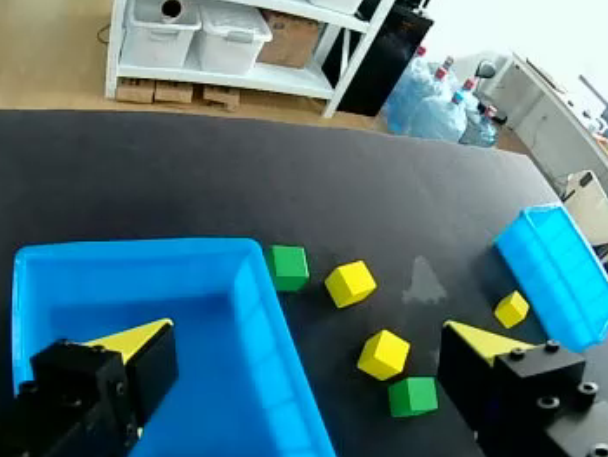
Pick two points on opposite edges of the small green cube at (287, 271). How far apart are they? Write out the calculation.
Real span ~ 4.0 cm
Edges: (287, 245), (287, 291)
Apparent span = 291 - 245 = 46 px
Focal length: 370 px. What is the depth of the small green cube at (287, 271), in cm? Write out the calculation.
Depth = focal length * real span / apparent span = 370 * 4.0 / 46 = 32.2 cm
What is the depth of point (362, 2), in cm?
154.9
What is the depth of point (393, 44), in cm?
168.3
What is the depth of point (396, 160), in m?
0.534
